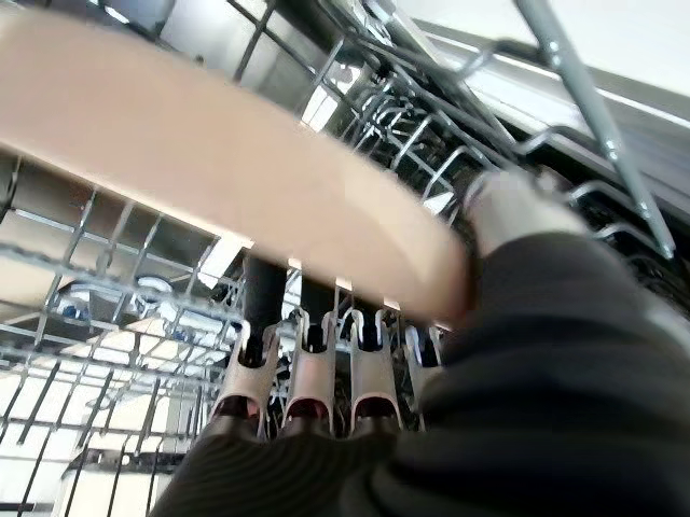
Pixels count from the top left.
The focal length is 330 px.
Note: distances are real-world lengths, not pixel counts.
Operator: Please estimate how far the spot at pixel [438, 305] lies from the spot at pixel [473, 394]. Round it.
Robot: Roughly 4 centimeters.
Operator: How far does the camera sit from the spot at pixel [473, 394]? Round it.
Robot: Looks like 5 centimeters.
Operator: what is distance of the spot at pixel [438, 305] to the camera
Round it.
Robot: Somewhere near 9 centimeters.
